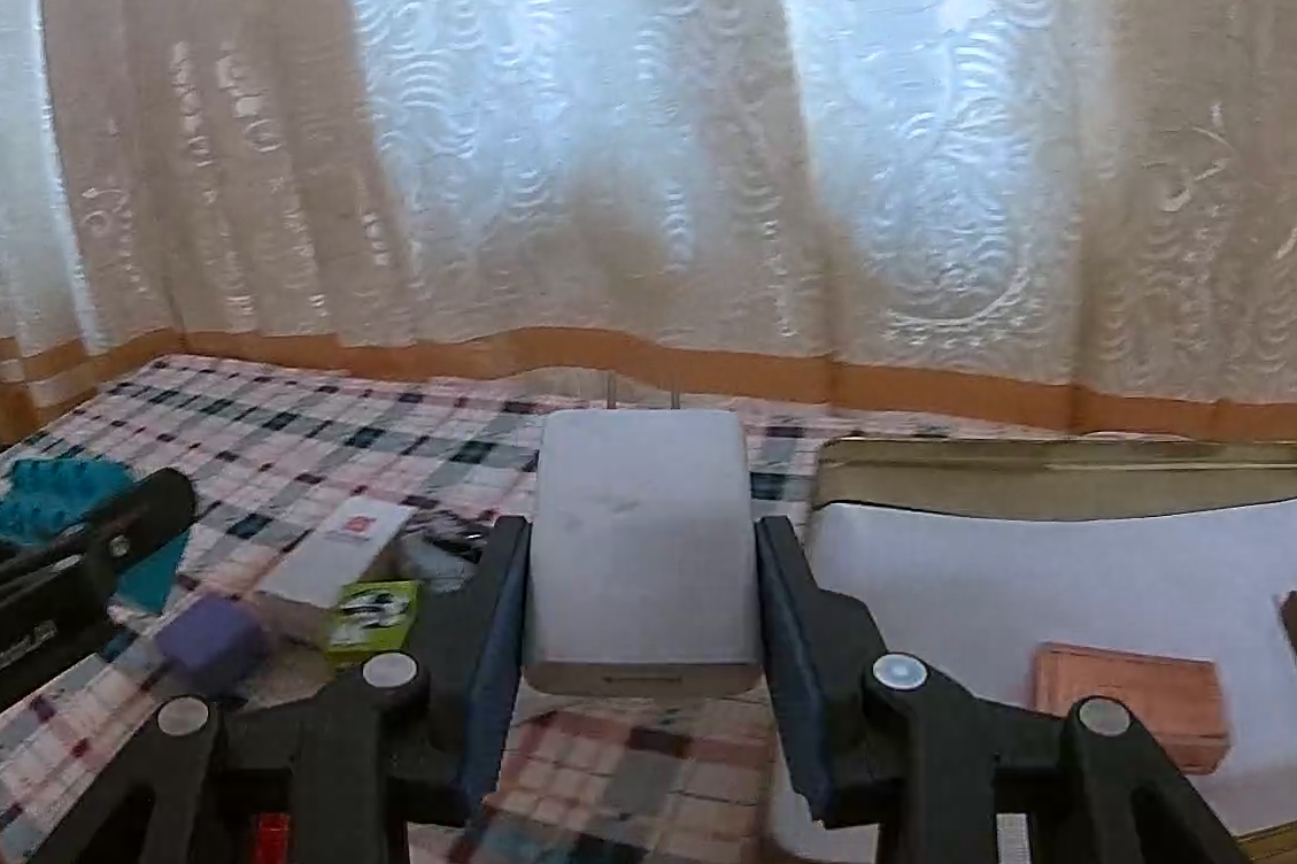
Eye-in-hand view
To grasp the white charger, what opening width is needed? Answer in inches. 1.4 in
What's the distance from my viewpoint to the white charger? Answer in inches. 4.2 in
